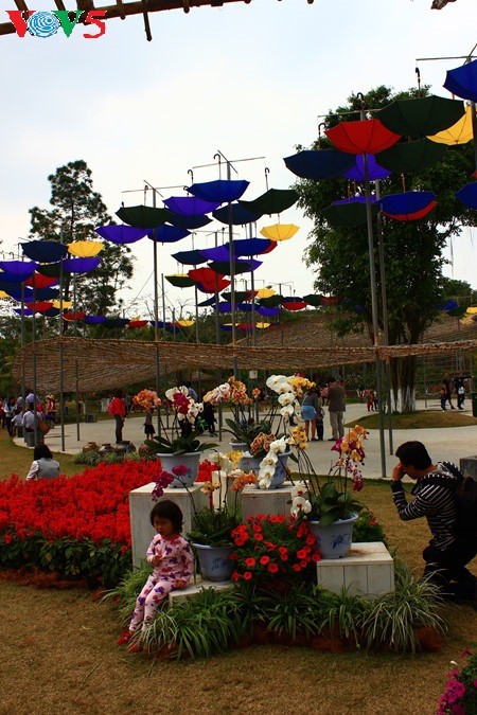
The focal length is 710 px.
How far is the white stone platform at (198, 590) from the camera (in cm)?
438.7
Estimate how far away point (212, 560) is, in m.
4.504
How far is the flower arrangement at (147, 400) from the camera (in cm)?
554.1
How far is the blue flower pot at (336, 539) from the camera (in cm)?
430.5
